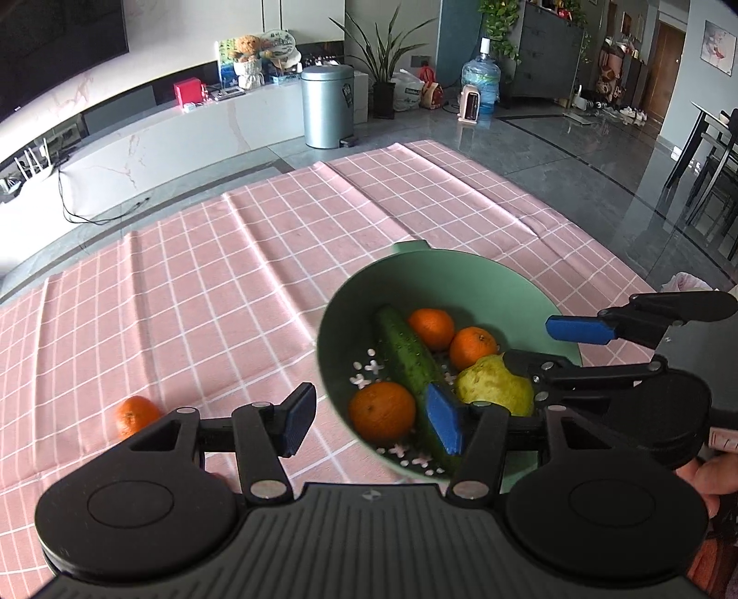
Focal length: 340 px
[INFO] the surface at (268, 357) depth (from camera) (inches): 12.3
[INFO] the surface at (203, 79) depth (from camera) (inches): 52.3
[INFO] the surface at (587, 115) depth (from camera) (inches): 106.9
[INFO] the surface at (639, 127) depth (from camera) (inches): 122.7
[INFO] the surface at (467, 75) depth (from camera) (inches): 75.5
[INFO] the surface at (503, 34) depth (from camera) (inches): 72.0
